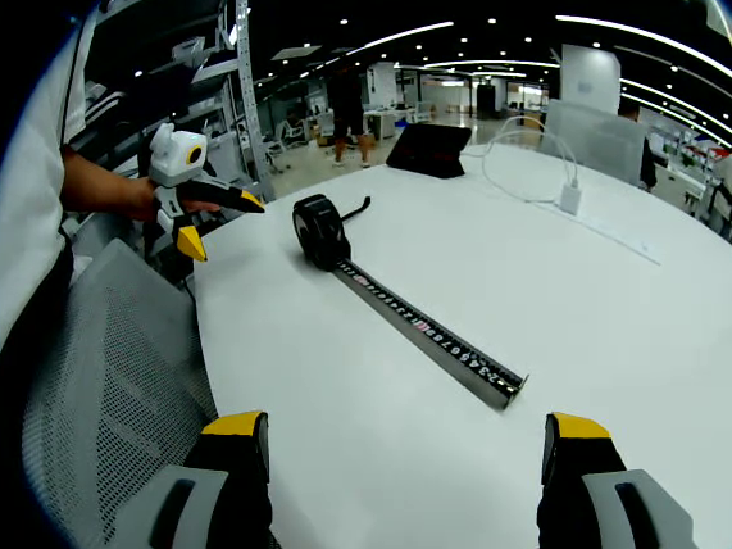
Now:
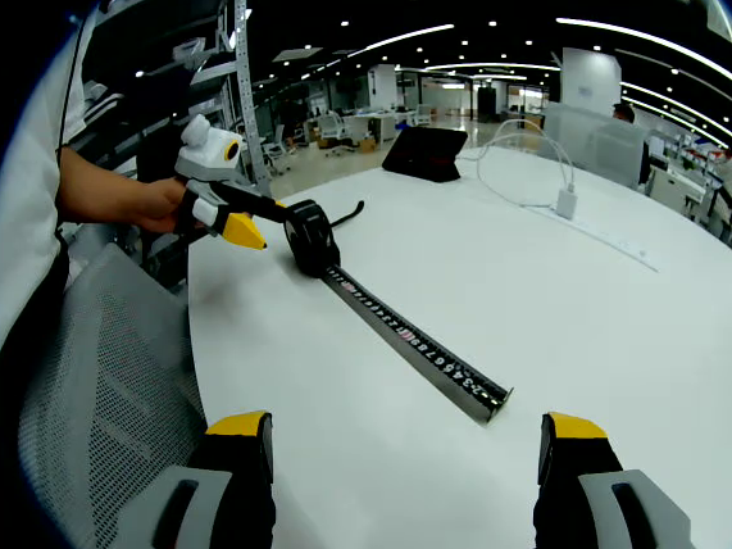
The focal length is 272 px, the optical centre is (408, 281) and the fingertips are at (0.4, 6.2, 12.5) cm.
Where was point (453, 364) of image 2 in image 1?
[468, 354]
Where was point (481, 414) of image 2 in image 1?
[498, 402]
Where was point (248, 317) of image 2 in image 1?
[257, 311]
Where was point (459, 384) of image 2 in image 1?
[476, 372]
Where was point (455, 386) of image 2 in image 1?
[472, 375]
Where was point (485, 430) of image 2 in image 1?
[500, 417]
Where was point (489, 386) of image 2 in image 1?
[505, 374]
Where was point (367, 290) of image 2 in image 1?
[379, 283]
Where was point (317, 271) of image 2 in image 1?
[328, 265]
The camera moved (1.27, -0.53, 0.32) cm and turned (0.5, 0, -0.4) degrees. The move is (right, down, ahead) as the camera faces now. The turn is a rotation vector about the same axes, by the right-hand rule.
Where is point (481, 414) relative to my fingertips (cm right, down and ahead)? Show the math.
Same point in image 1: (498, 402)
Lens distortion: too large to triangulate
Depth by eye ~ 17.4 cm
Right of the camera ~ 5.3 cm
Down from the camera ~ 9.6 cm
From the fingertips = (right, down, depth) - fingertips = (5.3, 9.6, 17.4) - (0.4, 6.2, 12.5) = (4.9, 3.4, 4.9) cm
Would the fingertips close on that exact spot? no
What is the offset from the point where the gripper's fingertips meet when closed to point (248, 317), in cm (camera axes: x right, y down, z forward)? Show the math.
Same point in image 1: (257, 311)
Lens distortion: too large to triangulate
Depth by eye ~ 26.9 cm
Right of the camera ~ -18.2 cm
Down from the camera ~ 4.1 cm
From the fingertips = (right, down, depth) - fingertips = (-18.2, 4.1, 26.9) - (0.4, 6.2, 12.5) = (-18.6, -2.1, 14.4) cm
Would the fingertips close on that exact spot? no
